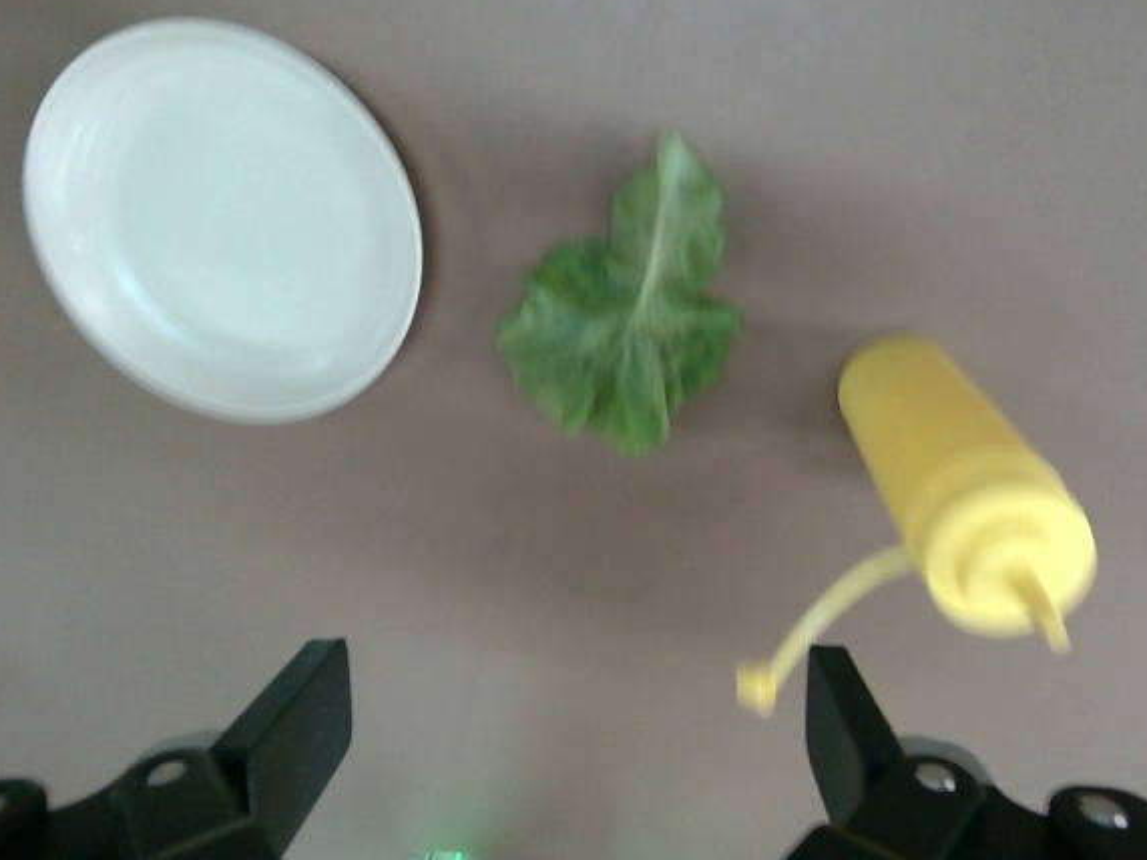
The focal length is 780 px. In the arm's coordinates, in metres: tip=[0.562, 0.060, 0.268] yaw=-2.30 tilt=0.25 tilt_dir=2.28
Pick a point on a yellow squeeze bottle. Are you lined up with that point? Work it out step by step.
Yellow squeeze bottle: pixel (997, 537)
Where the gripper would land: (627, 319)
Error right in the image ≈ 0.135 m
Error up in the image ≈ -0.037 m
Image right, in the arm's axes = (cos(yaw), sin(yaw)) = (cos(-2.30), sin(-2.30)) = (-0.666, -0.746)
Image up, in the arm's axes = (-sin(yaw), cos(yaw)) = (0.746, -0.666)
Move = error right × image right + error up × image up = 0.135 × (-0.666, -0.746) + (-0.037) × (0.746, -0.666) = (-0.118, -0.076) m
Target = tip + move = (0.562, 0.060) + (-0.118, -0.076) = (0.444, -0.016) m
Distance to move = √((-0.118)² + (-0.076)²) = 0.140 m
Lined up (within 0.02 m)? 0.140 ≥ 0.02, so no
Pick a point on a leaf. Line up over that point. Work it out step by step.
Leaf: pixel (617, 336)
Where the gripper would land: (627, 319)
Error right in the image ≈ -0.006 m
Error up in the image ≈ -0.010 m
Image right, in the arm's axes = (cos(yaw), sin(yaw)) = (cos(-2.30), sin(-2.30)) = (-0.666, -0.746)
Image up, in the arm's axes = (-sin(yaw), cos(yaw)) = (0.746, -0.666)
Move = error right × image right + error up × image up = -0.006 × (-0.666, -0.746) + (-0.010) × (0.746, -0.666) = (-0.003, 0.011) m
Target = tip + move = (0.562, 0.060) + (-0.003, 0.011) = (0.559, 0.071) m
Distance to move = √((-0.003)² + 0.011²) = 0.011 m
Lined up before the move (within 0.02 m)? 0.011 < 0.02, so yes
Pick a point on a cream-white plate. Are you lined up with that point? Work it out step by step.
Cream-white plate: pixel (223, 216)
Where the gripper would land: (627, 319)
Error right in the image ≈ -0.212 m
Error up in the image ≈ 0.052 m
Image right, in the arm's axes = (cos(yaw), sin(yaw)) = (cos(-2.30), sin(-2.30)) = (-0.666, -0.746)
Image up, in the arm's axes = (-sin(yaw), cos(yaw)) = (0.746, -0.666)
Move = error right × image right + error up × image up = -0.212 × (-0.666, -0.746) + 0.052 × (0.746, -0.666) = (0.180, 0.124) m
Target = tip + move = (0.562, 0.060) + (0.180, 0.124) = (0.742, 0.184) m
Distance to move = √(0.180² + 0.124²) = 0.219 m
Lined up (within 0.02 m)? 0.219 ≥ 0.02, so no
